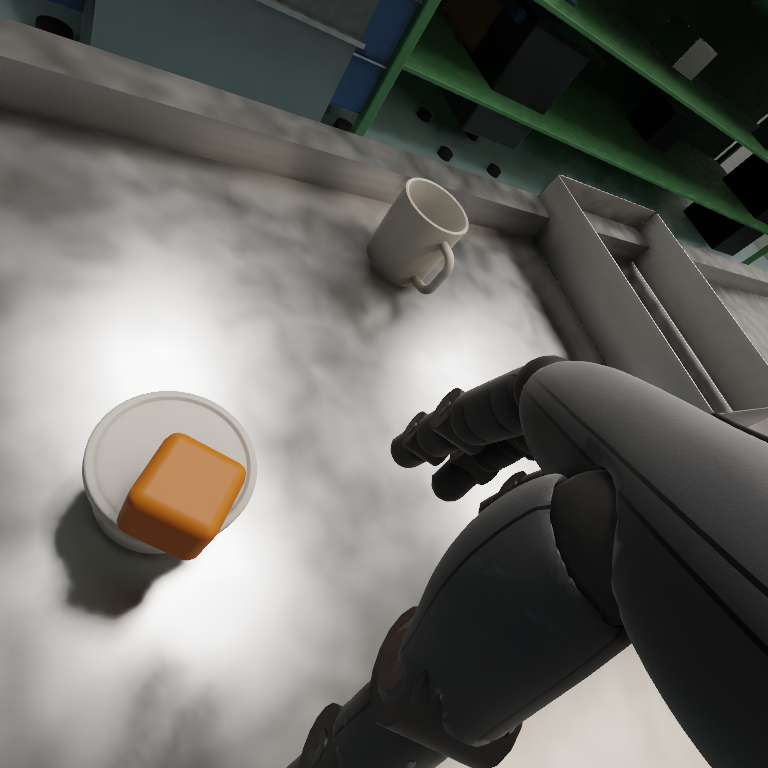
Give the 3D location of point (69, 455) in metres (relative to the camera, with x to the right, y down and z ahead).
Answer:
(-0.215, 0.049, 0.350)

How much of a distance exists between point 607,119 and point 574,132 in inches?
41.13

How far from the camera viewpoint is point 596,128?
12.381ft

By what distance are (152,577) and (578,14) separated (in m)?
3.369

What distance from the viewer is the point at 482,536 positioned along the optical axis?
0.089 m

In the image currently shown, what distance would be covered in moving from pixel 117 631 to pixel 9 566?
73 mm

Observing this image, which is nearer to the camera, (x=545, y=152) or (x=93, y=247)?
(x=93, y=247)

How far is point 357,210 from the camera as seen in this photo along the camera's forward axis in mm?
692

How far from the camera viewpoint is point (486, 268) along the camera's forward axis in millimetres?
794

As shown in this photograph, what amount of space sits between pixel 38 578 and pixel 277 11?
7.002ft

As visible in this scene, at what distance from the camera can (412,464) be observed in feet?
0.677

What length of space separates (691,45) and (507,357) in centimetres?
410.0

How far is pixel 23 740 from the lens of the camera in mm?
268

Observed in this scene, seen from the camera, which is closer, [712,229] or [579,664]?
[579,664]

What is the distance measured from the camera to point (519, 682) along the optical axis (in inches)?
3.28

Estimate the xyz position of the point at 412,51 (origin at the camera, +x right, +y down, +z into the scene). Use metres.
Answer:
(0.143, -1.666, 2.567)

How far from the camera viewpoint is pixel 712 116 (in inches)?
140.81

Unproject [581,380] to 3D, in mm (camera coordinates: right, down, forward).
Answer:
(42, -1, 108)

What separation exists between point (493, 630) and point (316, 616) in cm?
33.3

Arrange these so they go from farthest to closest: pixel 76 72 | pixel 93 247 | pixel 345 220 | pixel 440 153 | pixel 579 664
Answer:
pixel 440 153, pixel 345 220, pixel 76 72, pixel 93 247, pixel 579 664

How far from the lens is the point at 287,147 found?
1.995 feet

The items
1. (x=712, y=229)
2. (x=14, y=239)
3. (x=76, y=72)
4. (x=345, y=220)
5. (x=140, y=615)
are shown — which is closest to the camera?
(x=140, y=615)

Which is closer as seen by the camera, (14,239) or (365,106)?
(14,239)
